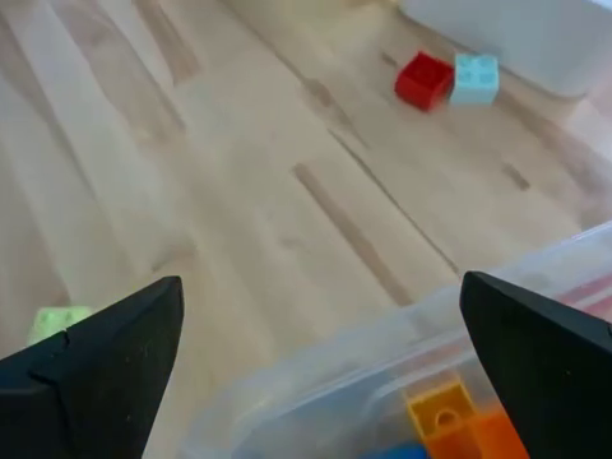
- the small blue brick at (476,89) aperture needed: 31 millimeters
